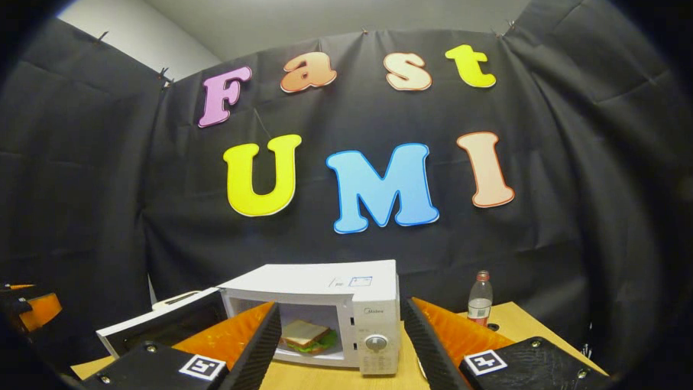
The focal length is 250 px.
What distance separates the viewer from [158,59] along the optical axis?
125.0 centimetres

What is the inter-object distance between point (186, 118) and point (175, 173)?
292mm

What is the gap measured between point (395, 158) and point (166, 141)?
986 mm

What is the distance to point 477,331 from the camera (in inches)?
3.57

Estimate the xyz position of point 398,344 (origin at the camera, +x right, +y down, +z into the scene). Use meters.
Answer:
(0.101, 0.317, 0.373)

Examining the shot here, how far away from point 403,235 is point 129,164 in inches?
46.43

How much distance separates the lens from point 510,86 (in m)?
0.765

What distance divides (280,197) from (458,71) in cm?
89.4

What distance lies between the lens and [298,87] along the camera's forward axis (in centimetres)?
86.0

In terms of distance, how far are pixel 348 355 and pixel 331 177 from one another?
58.3 cm

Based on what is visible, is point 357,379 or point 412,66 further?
point 412,66

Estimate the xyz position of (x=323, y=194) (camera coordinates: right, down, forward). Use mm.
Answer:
(-73, -1, 779)

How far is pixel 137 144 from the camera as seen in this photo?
2.597 ft

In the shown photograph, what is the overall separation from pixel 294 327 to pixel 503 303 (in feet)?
2.249

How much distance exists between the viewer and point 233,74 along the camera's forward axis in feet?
2.975

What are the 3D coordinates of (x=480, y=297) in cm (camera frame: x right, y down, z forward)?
(32.4, 27.4, 47.3)

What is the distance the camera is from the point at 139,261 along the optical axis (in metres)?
0.768

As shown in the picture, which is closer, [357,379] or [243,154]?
[357,379]

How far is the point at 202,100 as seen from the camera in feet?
2.970

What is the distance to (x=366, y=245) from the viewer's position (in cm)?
74.0

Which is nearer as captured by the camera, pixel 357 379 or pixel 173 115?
pixel 357 379
